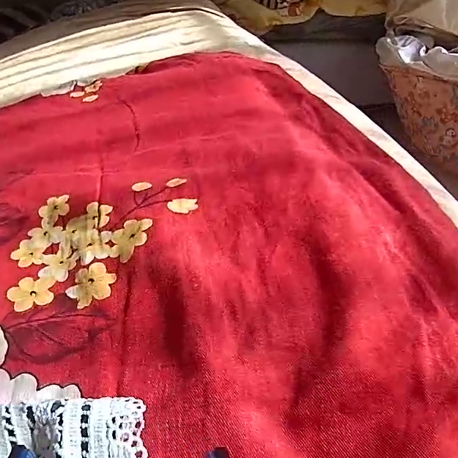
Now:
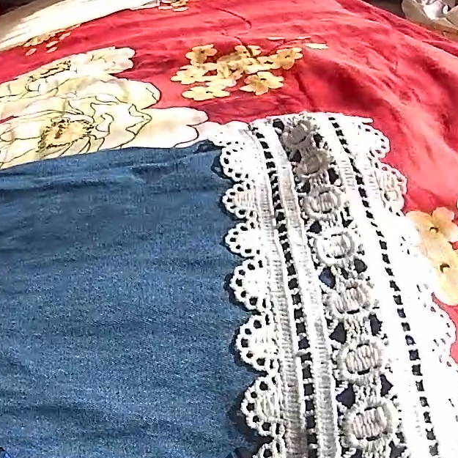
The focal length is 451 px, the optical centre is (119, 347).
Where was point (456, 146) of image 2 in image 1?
[299, 437]
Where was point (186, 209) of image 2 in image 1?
out of view
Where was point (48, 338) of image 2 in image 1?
out of view
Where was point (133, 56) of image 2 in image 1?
out of view
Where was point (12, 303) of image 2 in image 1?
out of view
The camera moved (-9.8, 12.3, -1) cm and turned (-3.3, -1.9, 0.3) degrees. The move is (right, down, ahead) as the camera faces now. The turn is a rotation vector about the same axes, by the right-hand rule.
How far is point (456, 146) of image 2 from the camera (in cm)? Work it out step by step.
In image 1: (299, 437)
Lens distortion: too large to triangulate
Estimated depth ≈ 15.8 cm
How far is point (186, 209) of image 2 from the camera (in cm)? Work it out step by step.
In image 1: out of view, so can't triangulate
Estimated depth ≈ 15.4 cm
